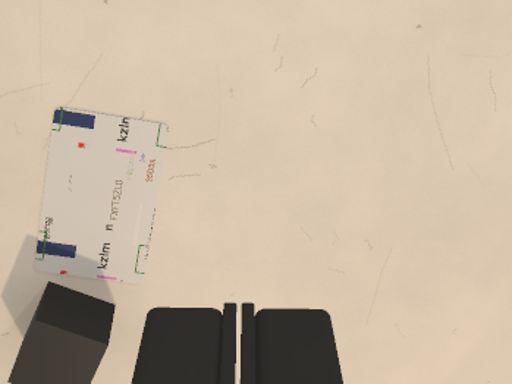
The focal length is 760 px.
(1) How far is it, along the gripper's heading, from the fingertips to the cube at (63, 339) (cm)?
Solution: Approx. 19.9 cm.
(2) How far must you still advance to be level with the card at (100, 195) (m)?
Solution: Approx. 0.235 m.
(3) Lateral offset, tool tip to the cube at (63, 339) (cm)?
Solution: 8.3 cm left.
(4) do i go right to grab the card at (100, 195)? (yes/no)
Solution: No.
